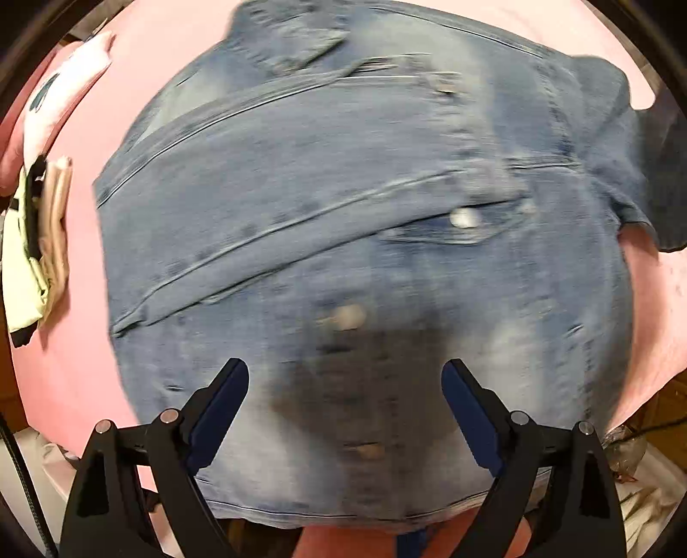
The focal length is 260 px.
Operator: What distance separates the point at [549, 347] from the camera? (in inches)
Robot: Around 5.9 in.
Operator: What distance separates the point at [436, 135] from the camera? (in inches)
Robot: Around 6.5 in.
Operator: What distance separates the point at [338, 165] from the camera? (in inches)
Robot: Around 6.9 in.
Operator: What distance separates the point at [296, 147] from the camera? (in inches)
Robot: Around 7.1 in.
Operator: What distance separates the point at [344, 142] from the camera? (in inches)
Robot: Around 6.9 in.
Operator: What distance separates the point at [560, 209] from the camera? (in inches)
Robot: Around 5.3 in.
